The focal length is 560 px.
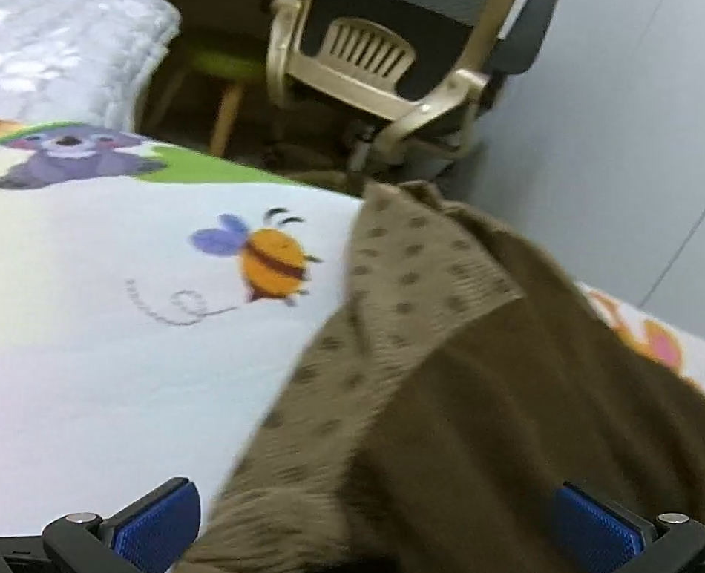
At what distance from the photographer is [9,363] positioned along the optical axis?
0.648ft

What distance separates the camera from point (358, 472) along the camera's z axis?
0.169m

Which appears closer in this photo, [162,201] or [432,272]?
[432,272]

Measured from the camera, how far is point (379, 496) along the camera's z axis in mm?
164

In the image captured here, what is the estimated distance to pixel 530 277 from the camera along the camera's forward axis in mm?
284

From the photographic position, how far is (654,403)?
236mm

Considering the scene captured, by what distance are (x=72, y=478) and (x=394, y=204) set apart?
0.232 m

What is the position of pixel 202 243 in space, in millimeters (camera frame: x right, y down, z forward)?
(-82, -25, 294)

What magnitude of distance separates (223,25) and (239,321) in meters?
1.408

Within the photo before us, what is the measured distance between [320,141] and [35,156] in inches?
54.78

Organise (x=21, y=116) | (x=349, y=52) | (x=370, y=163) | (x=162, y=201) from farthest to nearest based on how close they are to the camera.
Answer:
(x=370, y=163) → (x=349, y=52) → (x=21, y=116) → (x=162, y=201)

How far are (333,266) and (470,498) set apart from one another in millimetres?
178

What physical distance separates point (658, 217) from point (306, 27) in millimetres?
831

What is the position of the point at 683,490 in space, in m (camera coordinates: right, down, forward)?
(0.150, 0.089, 0.203)

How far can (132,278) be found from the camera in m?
0.257

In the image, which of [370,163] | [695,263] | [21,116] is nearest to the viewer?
[21,116]

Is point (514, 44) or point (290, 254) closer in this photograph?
point (290, 254)

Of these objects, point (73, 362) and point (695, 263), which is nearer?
point (73, 362)

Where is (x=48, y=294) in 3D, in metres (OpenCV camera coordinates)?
(-0.143, 0.000, 0.232)

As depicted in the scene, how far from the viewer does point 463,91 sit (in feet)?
3.376

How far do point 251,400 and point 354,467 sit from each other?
0.076 metres

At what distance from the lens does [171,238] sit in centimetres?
28.9

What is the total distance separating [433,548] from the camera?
15.2 centimetres
